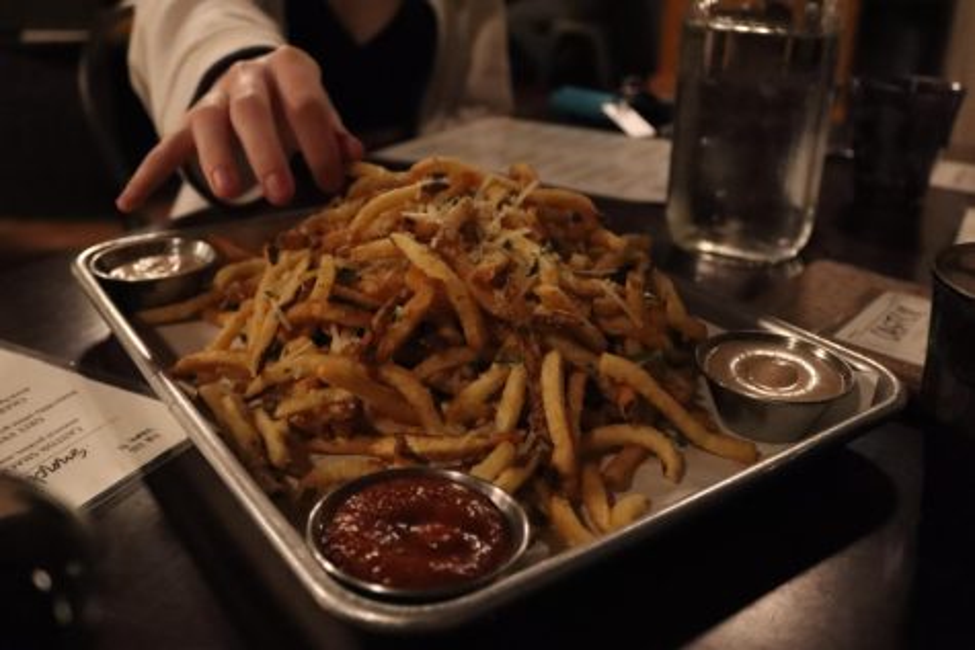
- What width must the gripper clear to close on the french fry located at (676, 411) in centimetres?
- 0.7 cm
- Quick question, how long is the small metal bowl located at (413, 532) in centimetres?
- 6.8 cm
- depth of the white paper card located at (553, 156)
Answer in centimetres.
- 90.4 cm
- hey which is further back, the french fry located at (676, 411) or the small metal bowl located at (413, 532)
- the french fry
- How far from the white paper card located at (553, 156) is the french fry located at (676, 411) in centimetres?
- 40.7 cm
